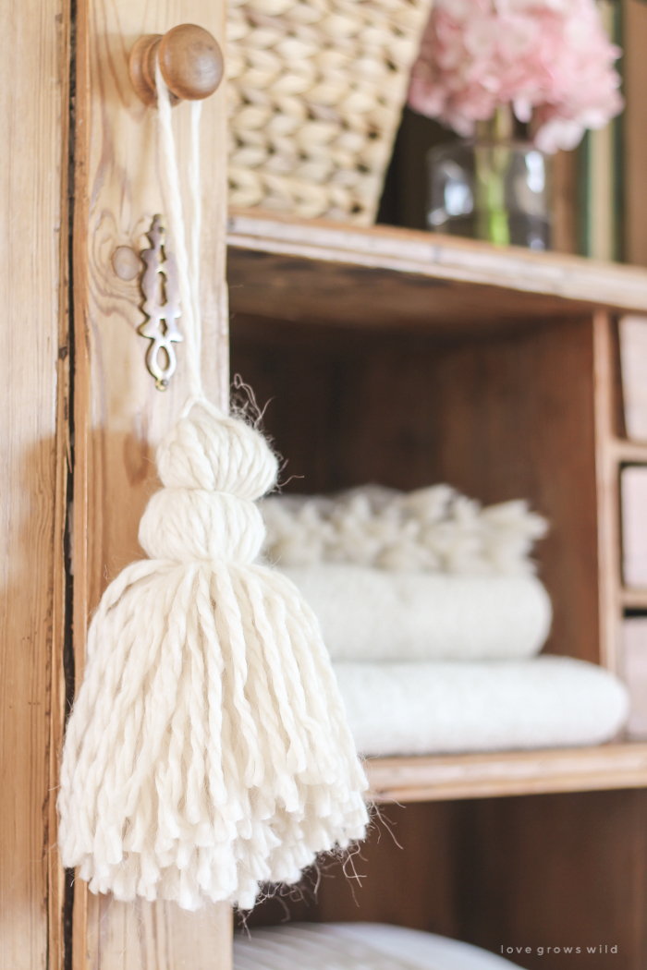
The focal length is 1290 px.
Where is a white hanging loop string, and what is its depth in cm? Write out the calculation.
Location: (178, 229)
Edge pixels: (158, 66), (199, 398)
Apparent size = √((199 - 158)² + (398 - 66)²) = 335 px
Real size ≈ 15.0 cm
Distance from the camera = focal length · real size / apparent size = 1290 · 15.0 / 335 = 57.8 cm
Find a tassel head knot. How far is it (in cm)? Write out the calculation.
Location: (216, 454)
Edge pixels: (162, 441), (277, 471)
Apparent size = √((277 - 162)² + (471 - 441)²) = 119 px
Real size ≈ 5.2 cm
Distance from the camera = focal length · real size / apparent size = 1290 · 5.2 / 119 = 56.4 cm
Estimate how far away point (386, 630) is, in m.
0.742
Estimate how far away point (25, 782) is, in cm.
56.8
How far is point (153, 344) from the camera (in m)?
0.583
